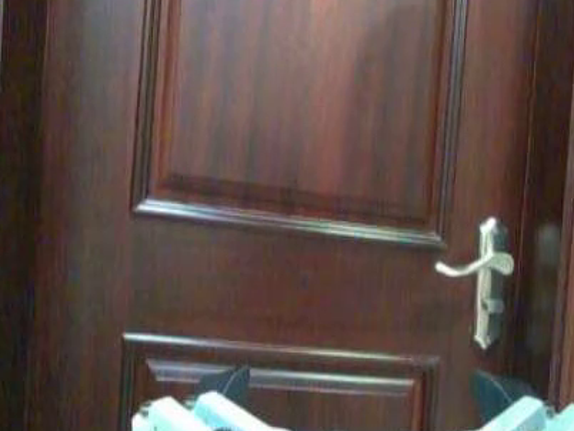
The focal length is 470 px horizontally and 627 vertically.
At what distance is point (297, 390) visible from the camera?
2.103 feet

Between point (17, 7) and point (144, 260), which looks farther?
point (144, 260)

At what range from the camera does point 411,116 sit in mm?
651

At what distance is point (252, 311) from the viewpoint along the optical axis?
639mm

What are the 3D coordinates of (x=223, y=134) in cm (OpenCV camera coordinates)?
(-8.3, -8.2, 64.3)

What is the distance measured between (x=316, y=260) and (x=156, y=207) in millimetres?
220

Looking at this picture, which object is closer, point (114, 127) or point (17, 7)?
point (17, 7)

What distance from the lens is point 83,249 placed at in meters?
0.634

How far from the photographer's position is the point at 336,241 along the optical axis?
2.115ft

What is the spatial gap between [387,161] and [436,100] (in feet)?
0.324

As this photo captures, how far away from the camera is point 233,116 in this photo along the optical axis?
2.112 ft

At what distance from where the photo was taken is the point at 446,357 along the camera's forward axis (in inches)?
25.52

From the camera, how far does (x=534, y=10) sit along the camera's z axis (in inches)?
25.75

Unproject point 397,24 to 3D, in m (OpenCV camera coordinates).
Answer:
(0.160, -0.204, 0.653)

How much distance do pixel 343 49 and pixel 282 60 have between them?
87 millimetres

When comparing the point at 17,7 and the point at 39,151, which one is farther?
the point at 39,151

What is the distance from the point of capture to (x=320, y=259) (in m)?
0.644

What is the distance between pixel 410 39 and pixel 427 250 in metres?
0.229

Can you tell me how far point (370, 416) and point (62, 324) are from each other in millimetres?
421

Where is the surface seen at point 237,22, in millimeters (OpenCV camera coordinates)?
(-65, -197, 646)

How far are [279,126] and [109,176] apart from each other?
228 mm
